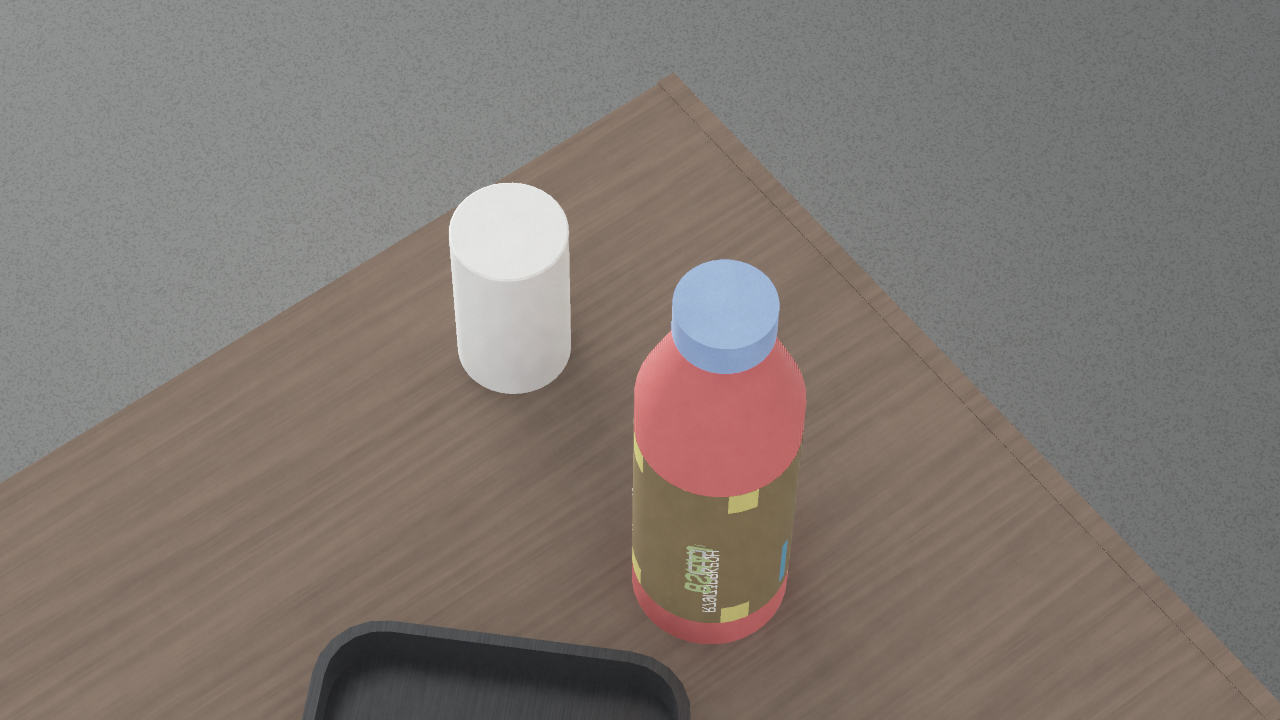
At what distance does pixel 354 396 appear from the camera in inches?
39.68

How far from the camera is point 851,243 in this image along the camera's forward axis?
76.38 inches

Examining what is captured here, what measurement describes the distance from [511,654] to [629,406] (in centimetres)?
10.7

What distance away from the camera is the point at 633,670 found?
939 millimetres

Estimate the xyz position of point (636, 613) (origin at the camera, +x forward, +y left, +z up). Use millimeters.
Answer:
(965, 1, -82)

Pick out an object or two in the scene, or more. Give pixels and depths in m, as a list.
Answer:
- cylinder (511, 287): 0.953 m

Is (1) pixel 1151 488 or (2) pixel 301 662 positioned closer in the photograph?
(2) pixel 301 662

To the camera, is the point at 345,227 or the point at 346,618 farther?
the point at 345,227

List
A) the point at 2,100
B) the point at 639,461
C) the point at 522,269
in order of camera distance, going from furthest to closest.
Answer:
the point at 2,100 > the point at 522,269 > the point at 639,461

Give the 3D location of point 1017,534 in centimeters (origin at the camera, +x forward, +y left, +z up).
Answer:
(98.2, -12.4, -5.7)

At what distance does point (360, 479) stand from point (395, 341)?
55 millimetres

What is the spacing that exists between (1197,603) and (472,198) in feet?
3.098

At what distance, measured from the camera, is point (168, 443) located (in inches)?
39.27

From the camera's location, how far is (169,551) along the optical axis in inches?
38.42

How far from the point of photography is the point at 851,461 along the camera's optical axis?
3.268 ft

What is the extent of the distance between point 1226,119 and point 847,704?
112.9cm

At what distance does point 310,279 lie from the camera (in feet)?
6.303

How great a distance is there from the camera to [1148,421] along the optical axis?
187.1 centimetres
